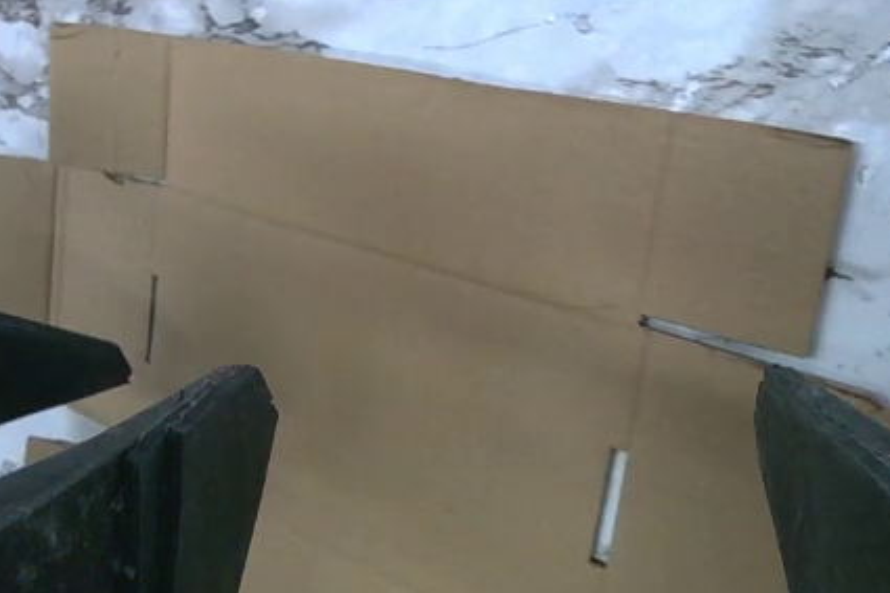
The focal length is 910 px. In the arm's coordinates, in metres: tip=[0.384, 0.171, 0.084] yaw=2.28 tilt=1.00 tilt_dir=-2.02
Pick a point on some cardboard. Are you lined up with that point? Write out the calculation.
Cardboard: pixel (409, 237)
Where the gripper would land if lowered straight down: (676, 353)
Error right in the picture ≈ -0.077 m
Error up in the picture ≈ 0.027 m
Picture right, in the arm's axes = (cos(yaw), sin(yaw)) = (cos(2.28), sin(2.28)) = (-0.651, 0.759)
Picture up, in the arm's axes = (-sin(yaw), cos(yaw)) = (-0.759, -0.651)
Move = error right × picture right + error up × picture up = -0.077 × (-0.651, 0.759) + 0.027 × (-0.759, -0.651) = (0.030, -0.076) m
Goal = tip + move = (0.384, 0.171) + (0.030, -0.076) = (0.414, 0.095) m
Length of the move = √(0.030² + (-0.076)²) = 0.082 m
Lined up (within 0.02 m)? 0.082 ≥ 0.02, so no
